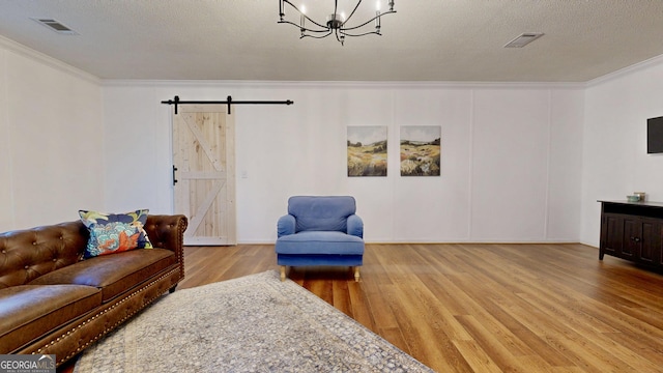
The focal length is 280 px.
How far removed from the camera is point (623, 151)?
4.20 metres

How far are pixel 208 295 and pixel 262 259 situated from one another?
127 cm

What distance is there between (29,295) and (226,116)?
12.0 ft

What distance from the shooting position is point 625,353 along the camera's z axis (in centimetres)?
187

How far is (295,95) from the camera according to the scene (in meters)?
4.87

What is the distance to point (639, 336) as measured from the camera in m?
2.06

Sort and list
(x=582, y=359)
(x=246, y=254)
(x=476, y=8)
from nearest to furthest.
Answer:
(x=582, y=359)
(x=476, y=8)
(x=246, y=254)

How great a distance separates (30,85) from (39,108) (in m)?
0.28

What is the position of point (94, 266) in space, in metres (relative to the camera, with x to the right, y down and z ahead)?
(-1.75, 0.60, 2.11)

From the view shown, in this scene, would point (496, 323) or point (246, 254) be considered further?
point (246, 254)

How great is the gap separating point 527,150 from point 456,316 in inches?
152

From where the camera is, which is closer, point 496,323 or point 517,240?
point 496,323

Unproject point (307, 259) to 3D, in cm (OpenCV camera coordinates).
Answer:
(-27, 81, 315)

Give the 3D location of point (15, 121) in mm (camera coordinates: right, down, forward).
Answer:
(-3822, -782, 3434)

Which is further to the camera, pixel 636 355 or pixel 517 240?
pixel 517 240

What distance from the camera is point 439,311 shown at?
2443 mm

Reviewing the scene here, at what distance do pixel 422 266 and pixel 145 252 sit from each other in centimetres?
307

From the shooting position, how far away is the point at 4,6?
103 inches

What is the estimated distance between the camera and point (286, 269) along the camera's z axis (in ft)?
11.5

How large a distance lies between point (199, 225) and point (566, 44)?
5.73m

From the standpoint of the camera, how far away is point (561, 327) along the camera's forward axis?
7.16 ft

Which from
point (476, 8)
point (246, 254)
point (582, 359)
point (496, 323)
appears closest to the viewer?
point (582, 359)

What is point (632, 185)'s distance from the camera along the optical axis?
13.3ft
